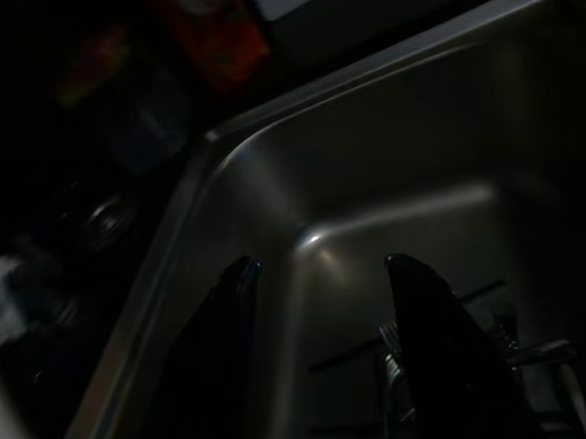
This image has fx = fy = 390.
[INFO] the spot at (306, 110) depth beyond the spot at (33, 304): 11.5 centimeters
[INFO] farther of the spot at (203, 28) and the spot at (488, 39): the spot at (203, 28)
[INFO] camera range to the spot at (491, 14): 34.8 centimeters
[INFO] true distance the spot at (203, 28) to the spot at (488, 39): 30.8 centimeters
